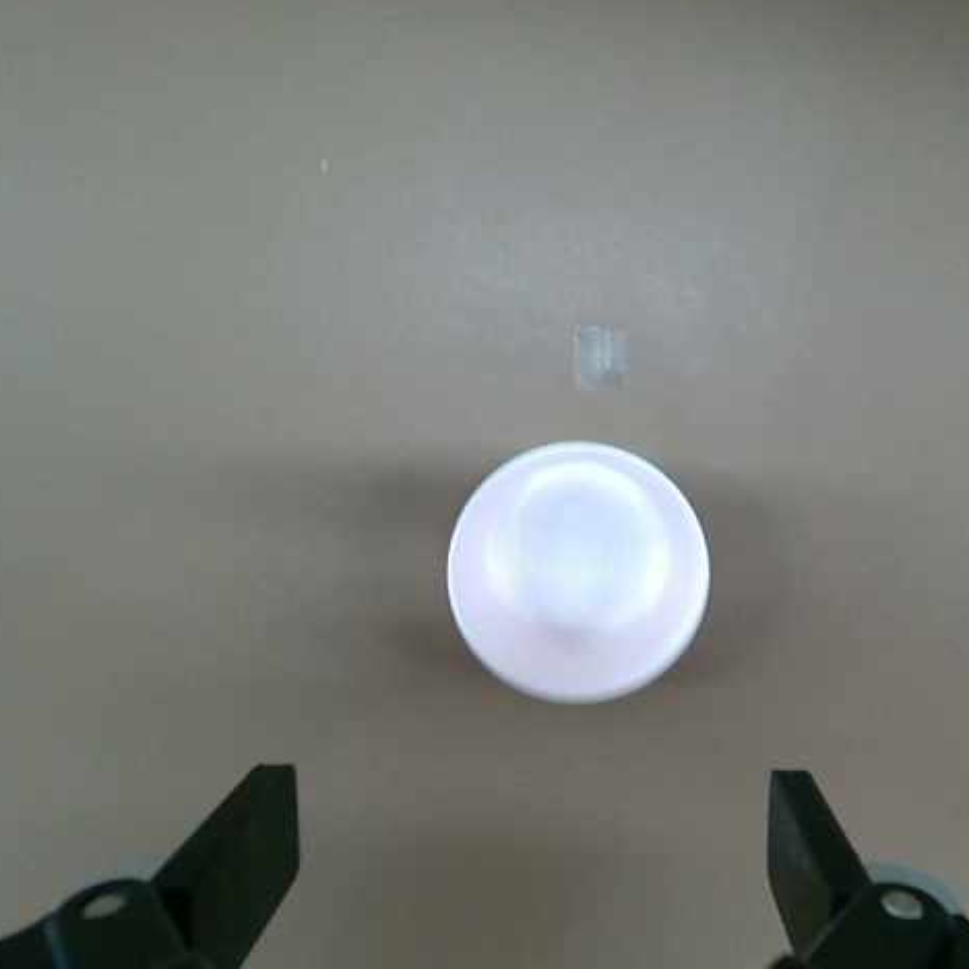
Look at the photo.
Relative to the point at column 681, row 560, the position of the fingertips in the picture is lower.
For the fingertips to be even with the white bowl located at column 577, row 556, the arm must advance 24 cm.
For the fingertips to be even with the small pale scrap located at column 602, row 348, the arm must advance 24 cm.
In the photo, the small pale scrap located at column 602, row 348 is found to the right of the gripper.
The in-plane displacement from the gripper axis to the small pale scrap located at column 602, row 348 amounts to 2 cm right and 11 cm up.
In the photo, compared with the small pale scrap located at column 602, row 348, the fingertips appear lower.
